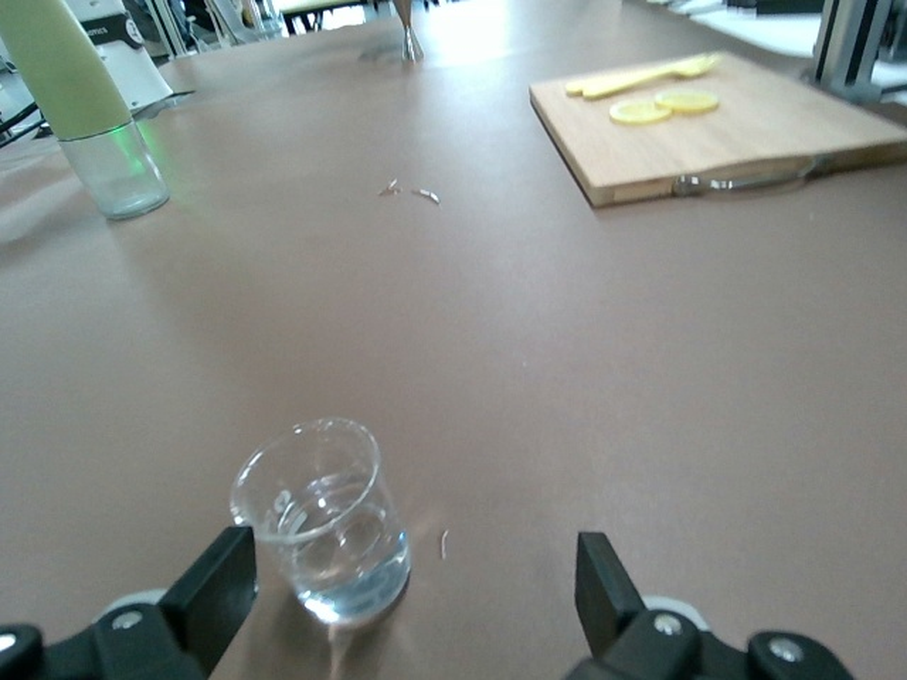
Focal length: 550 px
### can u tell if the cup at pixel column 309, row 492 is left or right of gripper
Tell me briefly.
For the cup at pixel column 309, row 492, it's left.

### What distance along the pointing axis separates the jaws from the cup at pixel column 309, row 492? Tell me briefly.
5.5 cm forward.

